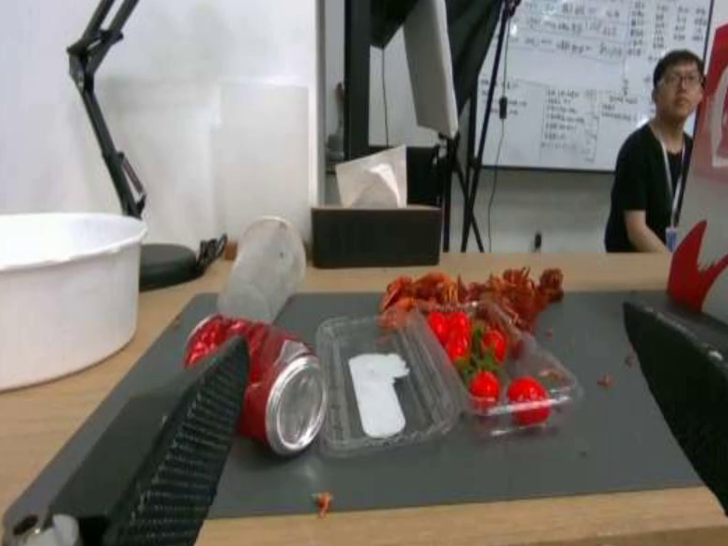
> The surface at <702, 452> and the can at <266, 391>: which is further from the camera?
The can at <266, 391>
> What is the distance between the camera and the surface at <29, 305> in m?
Approximately 0.405 m
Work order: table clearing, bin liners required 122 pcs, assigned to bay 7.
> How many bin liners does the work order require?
The work order requires 122 pcs of bin liners.
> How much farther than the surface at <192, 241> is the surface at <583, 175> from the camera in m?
Approximately 2.016 m
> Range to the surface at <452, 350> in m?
Approximately 0.429 m
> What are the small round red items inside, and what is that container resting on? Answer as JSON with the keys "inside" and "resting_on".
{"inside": "clear plastic container", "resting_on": "dark grey mat"}
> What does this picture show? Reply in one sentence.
A robot's black gripper fingers frame a table with a dark grey mat holding a crushed red can, a clear plastic container with small red tomatoes, a plastic cup and a pile of reddish-orange scraps, while a person in glasses sits in the background near a whiteboard.
